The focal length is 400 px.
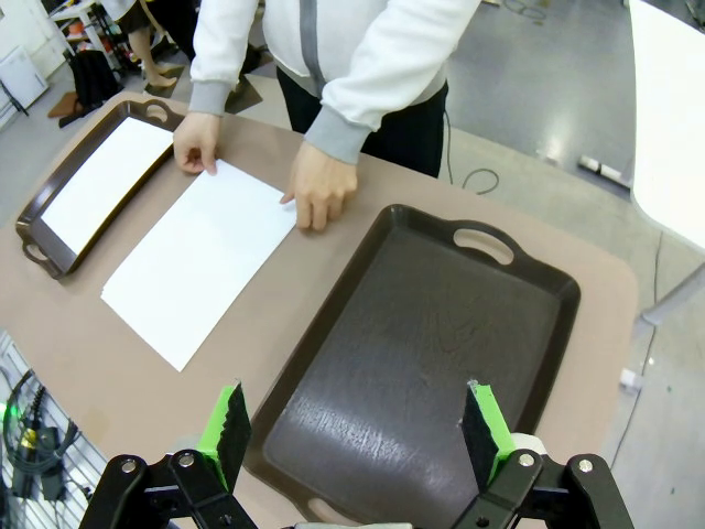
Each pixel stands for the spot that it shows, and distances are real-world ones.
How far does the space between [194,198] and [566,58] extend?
8.686 ft

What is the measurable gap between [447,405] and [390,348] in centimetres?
9.6

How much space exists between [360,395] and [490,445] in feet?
1.169

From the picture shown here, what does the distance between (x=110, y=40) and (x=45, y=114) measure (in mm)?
938

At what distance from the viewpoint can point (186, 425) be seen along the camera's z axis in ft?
1.480

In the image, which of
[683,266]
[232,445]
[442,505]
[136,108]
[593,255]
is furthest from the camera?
[683,266]

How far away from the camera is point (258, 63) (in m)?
2.301

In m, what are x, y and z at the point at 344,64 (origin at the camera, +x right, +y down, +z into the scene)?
(-0.015, -0.325, 0.561)

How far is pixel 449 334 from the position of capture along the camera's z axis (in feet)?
1.544

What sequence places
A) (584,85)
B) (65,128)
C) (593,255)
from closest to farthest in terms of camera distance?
1. (593,255)
2. (584,85)
3. (65,128)

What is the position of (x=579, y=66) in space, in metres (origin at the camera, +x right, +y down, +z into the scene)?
(1.513, -1.384, 2.105)

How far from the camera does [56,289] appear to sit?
56.6 cm

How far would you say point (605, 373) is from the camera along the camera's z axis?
0.430 metres

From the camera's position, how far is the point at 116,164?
67.8 centimetres

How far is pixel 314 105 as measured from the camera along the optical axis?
2.445ft

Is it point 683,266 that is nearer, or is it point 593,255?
point 593,255

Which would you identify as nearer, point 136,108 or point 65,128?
point 136,108

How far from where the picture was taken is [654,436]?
112.8cm

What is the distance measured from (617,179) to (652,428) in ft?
3.904

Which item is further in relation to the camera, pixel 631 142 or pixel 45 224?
pixel 631 142

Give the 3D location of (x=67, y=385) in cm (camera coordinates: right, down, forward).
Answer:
(-44.2, 17.2, 48.6)

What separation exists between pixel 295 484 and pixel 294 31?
0.643m

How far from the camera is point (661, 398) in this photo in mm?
1188
